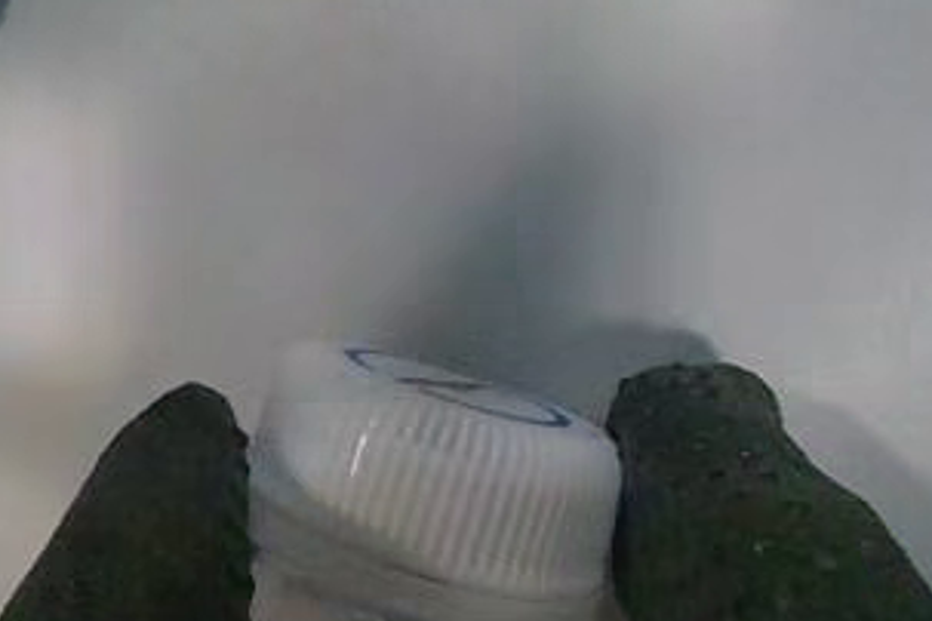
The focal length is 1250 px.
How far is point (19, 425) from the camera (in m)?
0.133
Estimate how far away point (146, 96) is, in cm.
12.0
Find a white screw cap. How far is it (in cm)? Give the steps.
Location: (466, 484)
Opposite edges: (253, 443), (611, 545)
Apparent span = √((611 − 253)² + (545 − 443)²) = 372 px
Actual span ≈ 2.8 cm
Depth = focal length × actual span ÷ apparent span = 1250 × 2.8 ÷ 372 = 9.4 cm
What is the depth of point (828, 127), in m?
0.095
